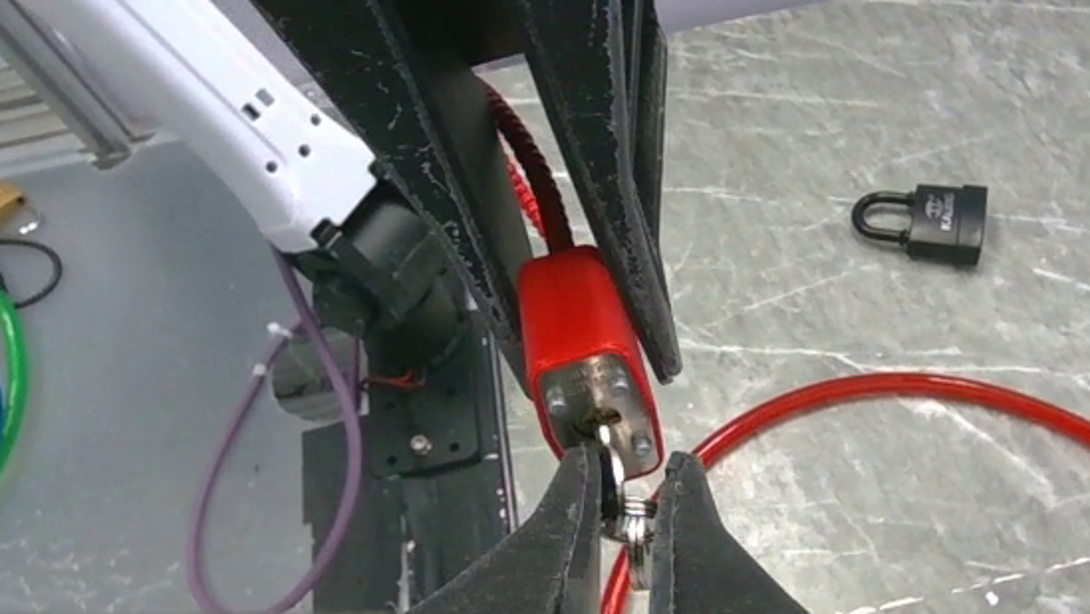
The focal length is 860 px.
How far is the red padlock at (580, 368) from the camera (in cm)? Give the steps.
Real size ~ 1.9 cm
Edge pixels: (529, 383), (640, 351)
Apparent size = sqrt((640 - 529)**2 + (383 - 351)**2) = 116 px
Distance from the camera = focal length * real size / apparent size = 860 * 1.9 / 116 = 14.1 cm
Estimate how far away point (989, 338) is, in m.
0.556
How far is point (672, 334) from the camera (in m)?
0.168
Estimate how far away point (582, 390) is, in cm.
14.0
